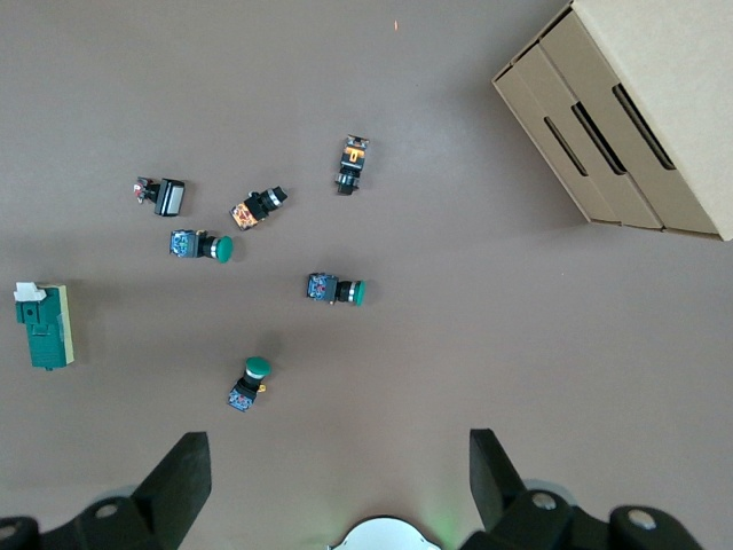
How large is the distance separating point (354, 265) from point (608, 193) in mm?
338

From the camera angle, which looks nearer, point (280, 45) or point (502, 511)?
point (502, 511)

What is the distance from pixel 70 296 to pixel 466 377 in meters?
0.609

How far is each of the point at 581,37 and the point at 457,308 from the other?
383 mm

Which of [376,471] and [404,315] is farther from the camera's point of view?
[376,471]

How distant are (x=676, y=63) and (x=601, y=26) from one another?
6.8cm

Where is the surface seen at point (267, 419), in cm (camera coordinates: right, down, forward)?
(-15.9, 22.4, 69.2)

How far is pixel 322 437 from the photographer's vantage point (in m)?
0.697

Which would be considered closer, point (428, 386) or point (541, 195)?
point (541, 195)

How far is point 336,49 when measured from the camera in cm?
58.9

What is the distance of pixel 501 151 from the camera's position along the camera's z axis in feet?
2.007

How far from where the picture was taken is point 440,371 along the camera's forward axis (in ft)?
2.212

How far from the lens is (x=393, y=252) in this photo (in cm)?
64.0

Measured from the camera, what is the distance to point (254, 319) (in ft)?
2.169

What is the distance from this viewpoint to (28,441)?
0.704m

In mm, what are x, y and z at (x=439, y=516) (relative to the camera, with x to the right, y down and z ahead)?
(115, 392, 721)

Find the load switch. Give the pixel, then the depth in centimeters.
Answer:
[44,325], 62.8 centimeters

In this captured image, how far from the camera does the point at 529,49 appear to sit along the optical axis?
451 mm
